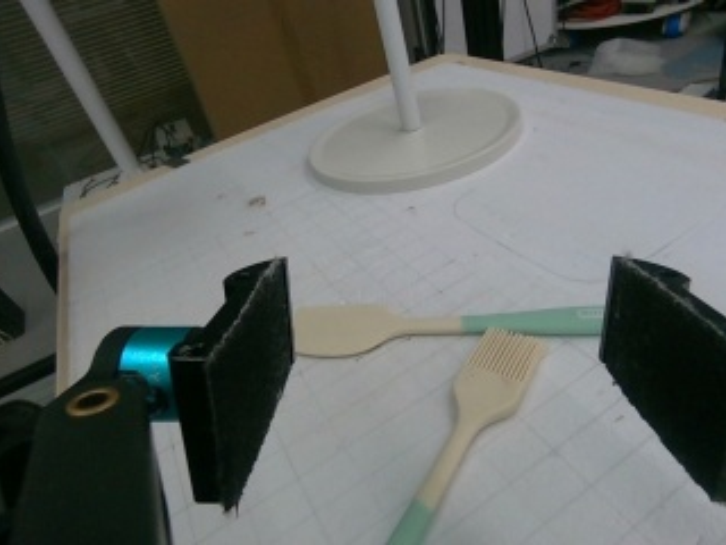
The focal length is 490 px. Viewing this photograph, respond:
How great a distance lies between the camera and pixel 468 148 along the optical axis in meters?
0.411

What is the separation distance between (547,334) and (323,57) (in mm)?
1936

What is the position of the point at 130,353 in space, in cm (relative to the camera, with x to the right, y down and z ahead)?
(-3.6, 1.2, 7.9)

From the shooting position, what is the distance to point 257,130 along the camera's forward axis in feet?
2.054

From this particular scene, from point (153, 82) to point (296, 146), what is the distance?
2070 millimetres

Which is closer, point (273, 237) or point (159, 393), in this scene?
point (159, 393)

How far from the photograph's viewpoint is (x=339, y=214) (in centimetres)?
40.1

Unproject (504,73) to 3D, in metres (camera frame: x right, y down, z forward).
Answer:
(0.169, -0.236, 0.574)

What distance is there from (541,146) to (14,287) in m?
2.127

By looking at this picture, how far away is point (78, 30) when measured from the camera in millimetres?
2093

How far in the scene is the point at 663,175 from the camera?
32.9 centimetres

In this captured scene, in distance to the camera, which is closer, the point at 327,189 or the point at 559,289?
the point at 559,289

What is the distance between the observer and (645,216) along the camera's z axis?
0.299 meters

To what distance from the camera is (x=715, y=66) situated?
6.296 feet

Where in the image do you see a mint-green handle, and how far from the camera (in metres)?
[414,523], 0.185 metres

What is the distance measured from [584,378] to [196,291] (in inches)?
10.51

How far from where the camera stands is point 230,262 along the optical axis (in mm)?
385
